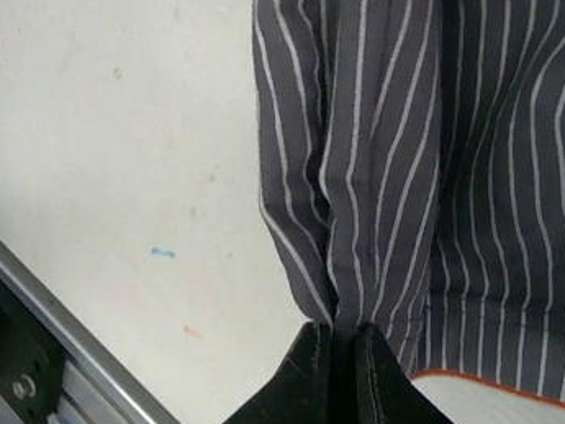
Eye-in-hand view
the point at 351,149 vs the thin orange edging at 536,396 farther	the thin orange edging at 536,396
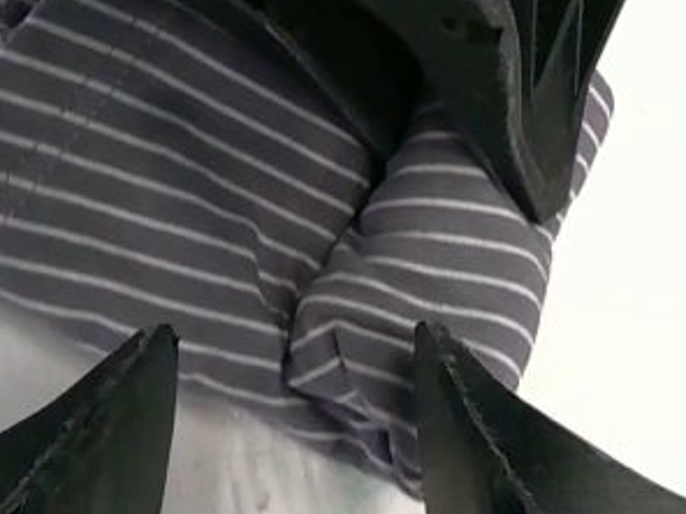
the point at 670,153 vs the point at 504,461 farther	the point at 670,153
